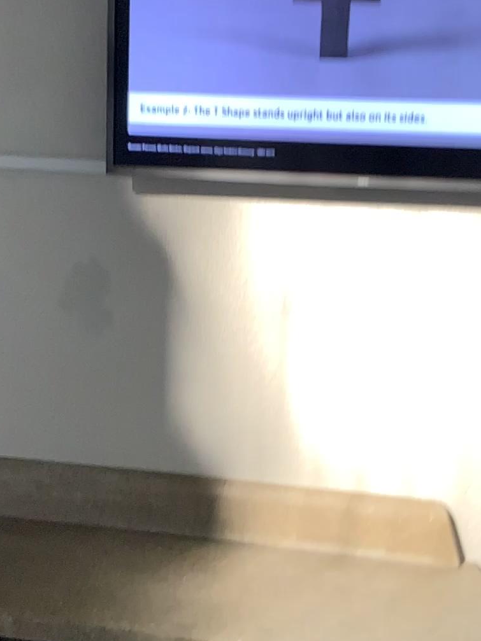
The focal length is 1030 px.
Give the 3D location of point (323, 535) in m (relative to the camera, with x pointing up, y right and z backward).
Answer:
(-0.54, 0.21, -2.61)

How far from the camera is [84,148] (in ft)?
8.44

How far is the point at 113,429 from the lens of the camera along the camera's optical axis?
2.72 m

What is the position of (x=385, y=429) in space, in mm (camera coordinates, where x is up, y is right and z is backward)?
(-276, 364, -2593)

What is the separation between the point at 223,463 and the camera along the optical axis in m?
2.69

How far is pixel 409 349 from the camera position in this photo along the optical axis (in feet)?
8.34

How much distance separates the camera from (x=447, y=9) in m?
2.29

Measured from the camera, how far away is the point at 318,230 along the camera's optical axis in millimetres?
2531

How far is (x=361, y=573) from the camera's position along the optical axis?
8.13 feet

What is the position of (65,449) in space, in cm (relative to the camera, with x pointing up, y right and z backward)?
(-35, -47, -276)

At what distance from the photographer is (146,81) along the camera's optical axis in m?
2.44

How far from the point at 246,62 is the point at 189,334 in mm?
701

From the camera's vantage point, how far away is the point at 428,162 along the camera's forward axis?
235 centimetres

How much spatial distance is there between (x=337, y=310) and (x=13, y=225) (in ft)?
2.85
